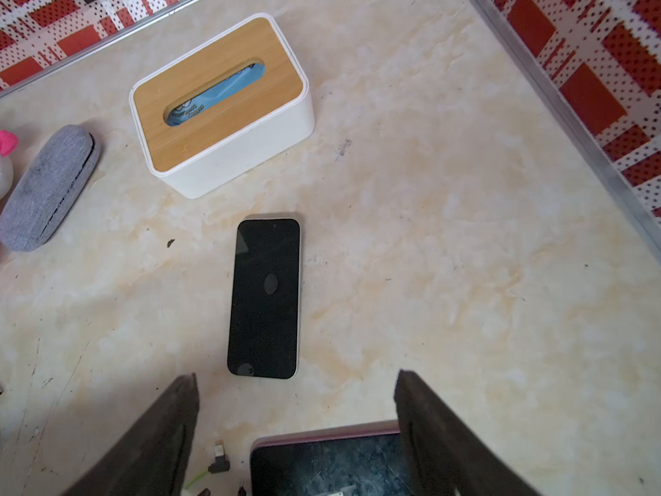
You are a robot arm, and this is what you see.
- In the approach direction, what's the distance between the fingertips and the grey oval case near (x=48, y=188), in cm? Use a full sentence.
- The axial distance from the jaws to the grey oval case near (x=48, y=188) is 26.5 centimeters.
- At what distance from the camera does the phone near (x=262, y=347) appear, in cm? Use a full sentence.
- Relative to the camera, the phone near (x=262, y=347) sits at a depth of 28.2 centimeters.
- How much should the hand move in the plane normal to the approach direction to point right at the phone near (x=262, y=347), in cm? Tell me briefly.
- Shift 3.2 centimeters to the left and 13.0 centimeters down.
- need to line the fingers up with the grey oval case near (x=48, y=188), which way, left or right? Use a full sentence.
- Relative to the gripper, the grey oval case near (x=48, y=188) is on the left.
